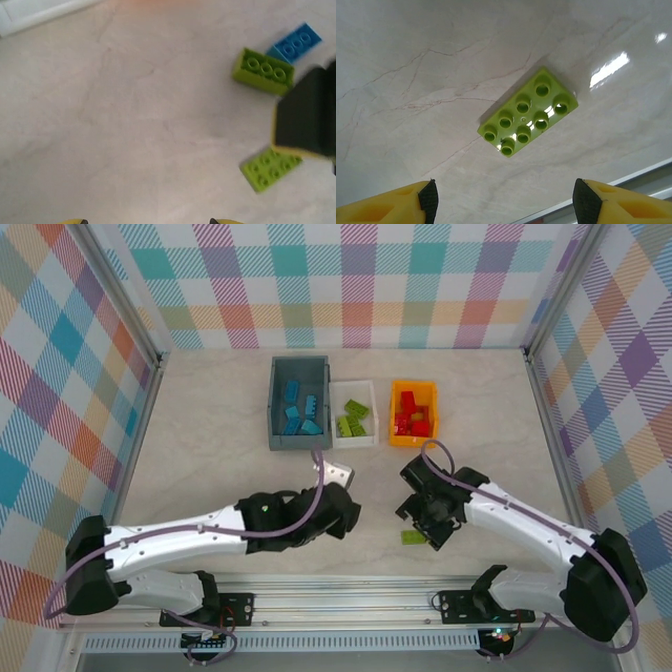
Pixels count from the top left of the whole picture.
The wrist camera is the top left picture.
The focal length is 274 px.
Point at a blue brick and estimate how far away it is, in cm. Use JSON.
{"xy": [295, 41], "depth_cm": 32.2}
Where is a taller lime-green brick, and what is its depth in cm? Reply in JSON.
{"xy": [263, 70], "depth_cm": 31.1}
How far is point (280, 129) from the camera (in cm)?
18.8
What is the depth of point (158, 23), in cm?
32.8
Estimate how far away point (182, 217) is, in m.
0.260
